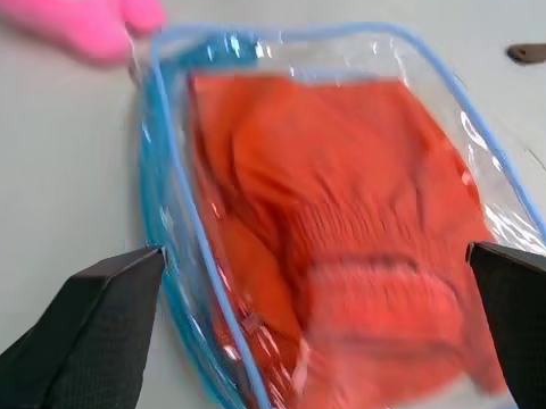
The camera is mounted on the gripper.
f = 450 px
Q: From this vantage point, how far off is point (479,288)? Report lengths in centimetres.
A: That's 9.6 centimetres.
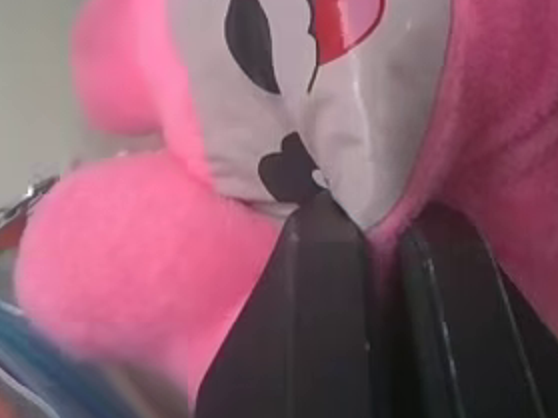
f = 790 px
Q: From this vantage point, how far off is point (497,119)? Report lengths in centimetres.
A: That's 8.9 centimetres.
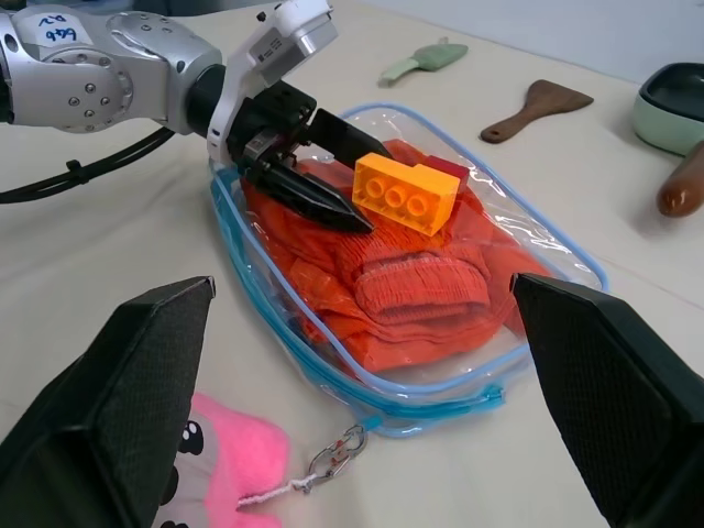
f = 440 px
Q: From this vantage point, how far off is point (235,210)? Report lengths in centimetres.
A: That's 28.9 centimetres.
